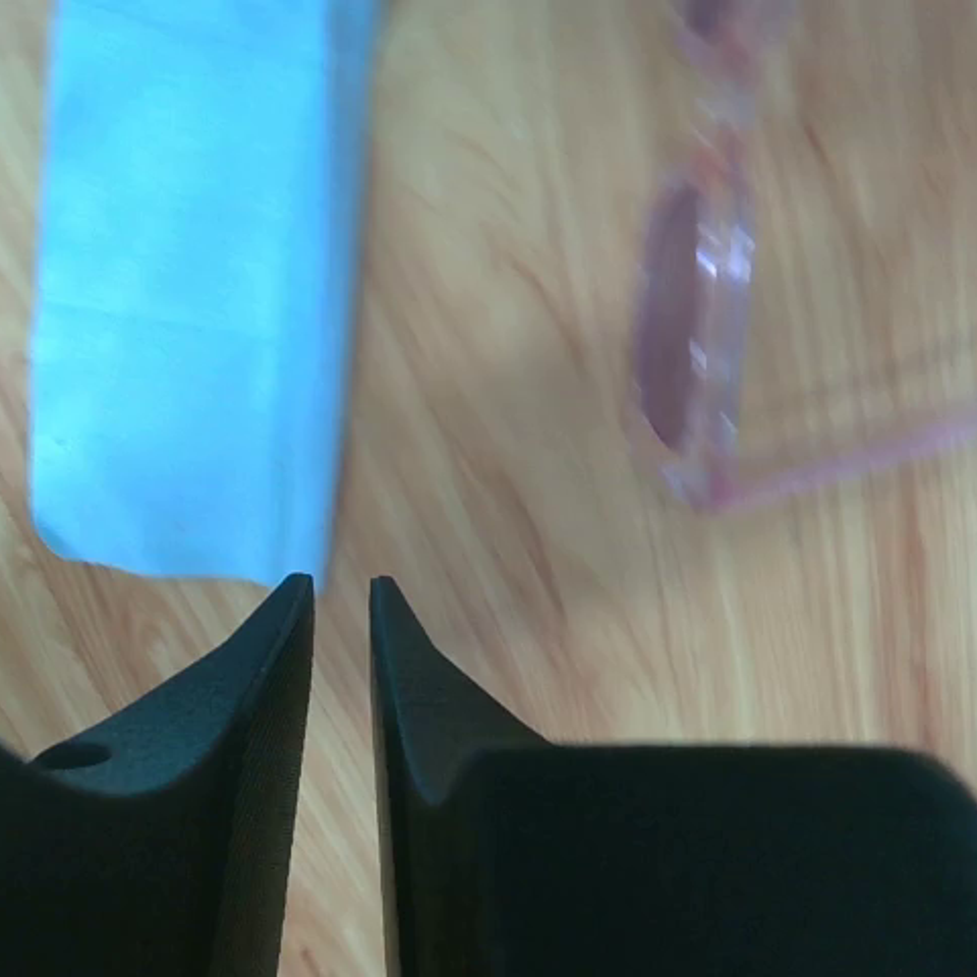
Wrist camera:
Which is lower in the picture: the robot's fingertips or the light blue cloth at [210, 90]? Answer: The robot's fingertips
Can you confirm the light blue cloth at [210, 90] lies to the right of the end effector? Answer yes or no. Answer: No
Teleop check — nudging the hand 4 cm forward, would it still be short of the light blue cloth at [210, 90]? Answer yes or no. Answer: Yes
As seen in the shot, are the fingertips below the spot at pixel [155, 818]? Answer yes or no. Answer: No
